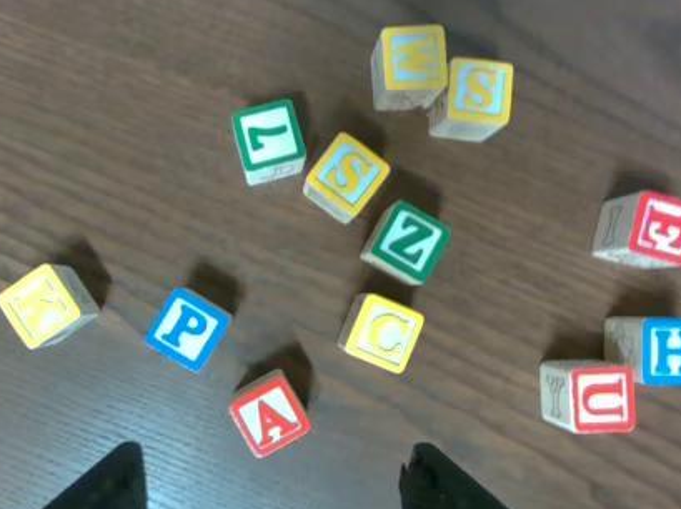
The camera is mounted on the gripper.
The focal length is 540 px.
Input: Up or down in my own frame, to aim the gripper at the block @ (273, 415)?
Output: down
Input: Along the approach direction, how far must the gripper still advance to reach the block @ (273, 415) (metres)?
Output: 0.129 m
